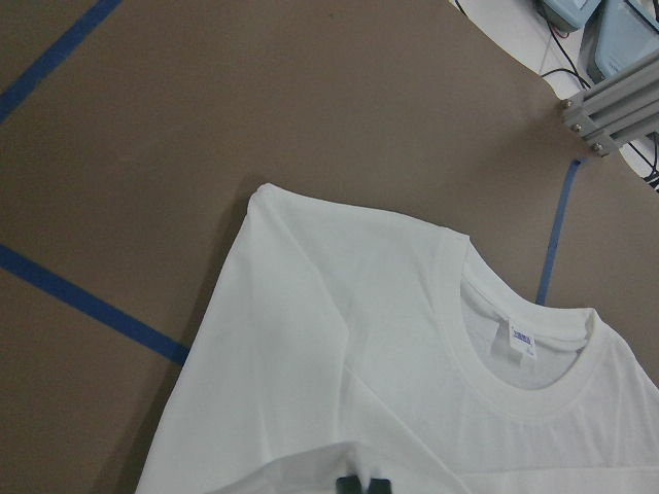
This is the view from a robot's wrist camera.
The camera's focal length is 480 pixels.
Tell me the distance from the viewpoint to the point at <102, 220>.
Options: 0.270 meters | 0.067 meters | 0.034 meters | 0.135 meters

0.270 meters

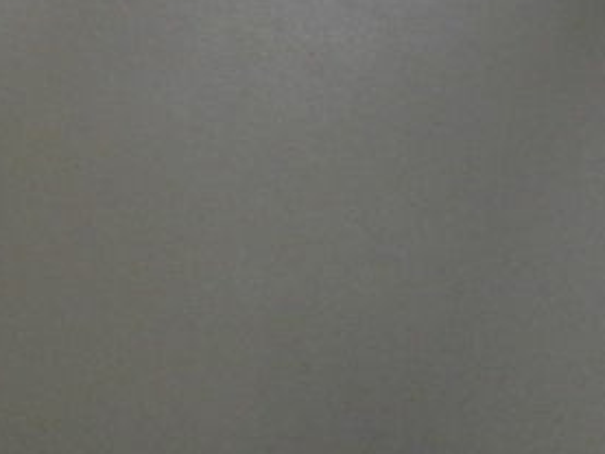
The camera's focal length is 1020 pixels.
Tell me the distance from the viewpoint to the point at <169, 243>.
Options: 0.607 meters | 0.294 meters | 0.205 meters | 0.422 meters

0.294 meters

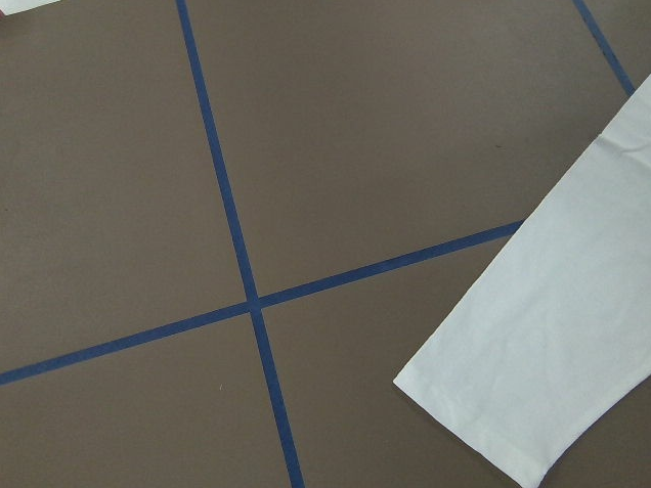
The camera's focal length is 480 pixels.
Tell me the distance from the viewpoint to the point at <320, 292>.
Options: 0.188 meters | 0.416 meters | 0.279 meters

0.416 meters

